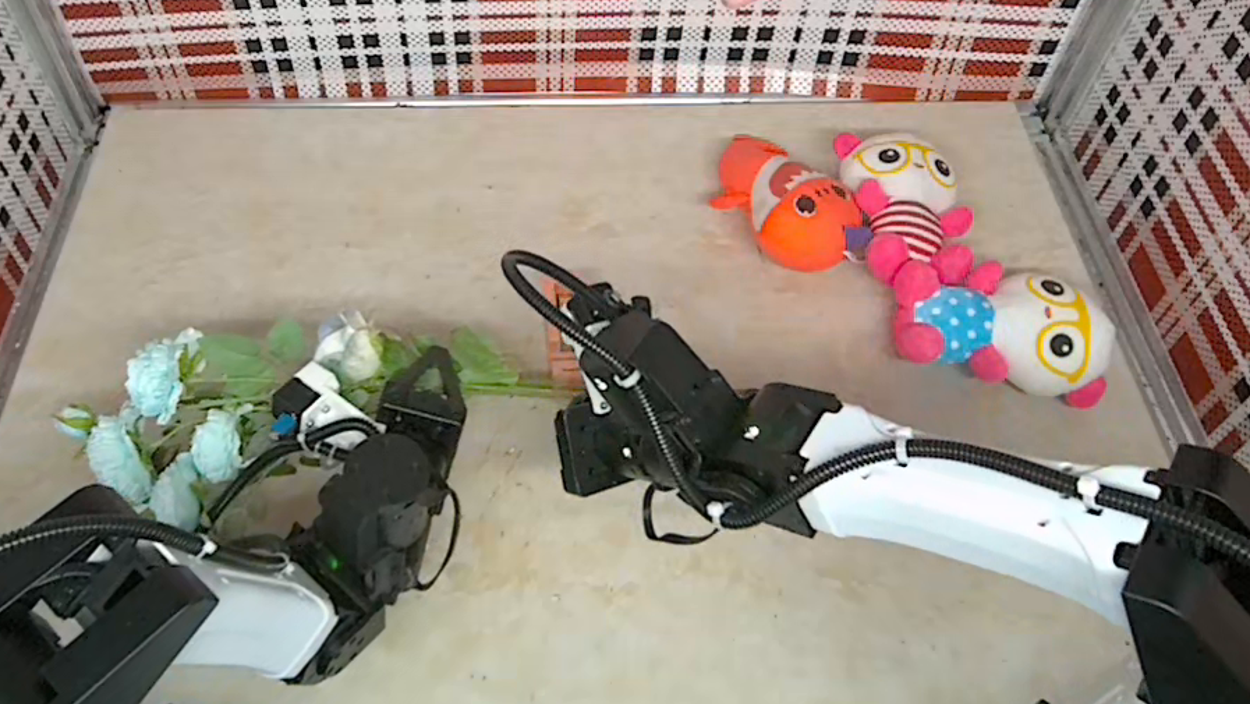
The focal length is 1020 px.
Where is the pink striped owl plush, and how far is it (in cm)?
(907, 190), 106.4 cm
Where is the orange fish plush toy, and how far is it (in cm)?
(803, 220), 101.3 cm
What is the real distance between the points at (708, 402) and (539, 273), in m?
0.150
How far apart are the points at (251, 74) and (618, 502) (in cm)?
68.7
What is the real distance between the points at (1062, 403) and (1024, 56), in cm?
45.7
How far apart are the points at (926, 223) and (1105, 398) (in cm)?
22.8
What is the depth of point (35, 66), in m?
1.164
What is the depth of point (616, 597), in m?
0.871
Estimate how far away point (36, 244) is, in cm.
116.9
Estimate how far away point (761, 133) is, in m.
1.227
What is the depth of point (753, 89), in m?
1.277
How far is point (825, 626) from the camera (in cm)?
84.6
